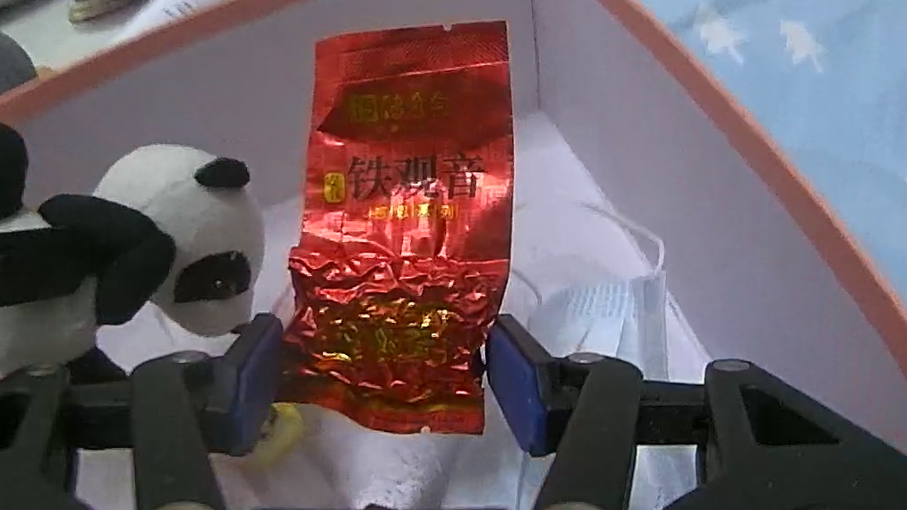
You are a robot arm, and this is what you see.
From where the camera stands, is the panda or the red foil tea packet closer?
the red foil tea packet
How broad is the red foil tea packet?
about 5.1 centimeters
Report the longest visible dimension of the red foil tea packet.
about 9.5 centimeters
